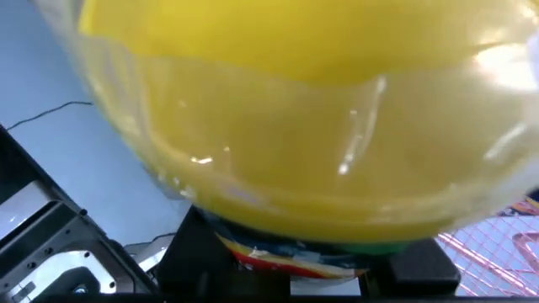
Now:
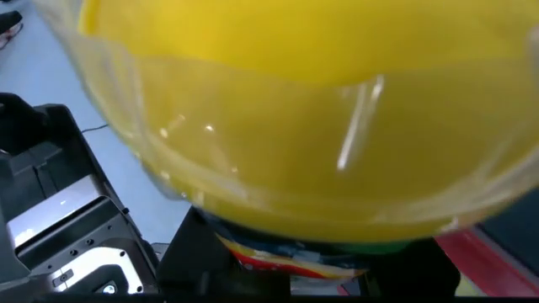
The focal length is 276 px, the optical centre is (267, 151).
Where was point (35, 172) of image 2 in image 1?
out of view
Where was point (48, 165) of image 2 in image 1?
out of view
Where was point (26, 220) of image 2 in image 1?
out of view
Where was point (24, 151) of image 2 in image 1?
out of view
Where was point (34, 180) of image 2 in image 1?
out of view
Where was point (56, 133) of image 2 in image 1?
out of view
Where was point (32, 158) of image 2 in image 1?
out of view
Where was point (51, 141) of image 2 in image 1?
out of view
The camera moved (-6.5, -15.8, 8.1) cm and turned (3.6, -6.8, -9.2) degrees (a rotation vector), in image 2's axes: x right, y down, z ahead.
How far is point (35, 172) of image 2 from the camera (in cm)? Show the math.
Same point in image 1: out of view, so can't triangulate
Depth by eye ≈ 46.4 cm
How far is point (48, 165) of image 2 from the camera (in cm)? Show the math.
Same point in image 1: out of view, so can't triangulate
Depth by eye ≈ 47.2 cm
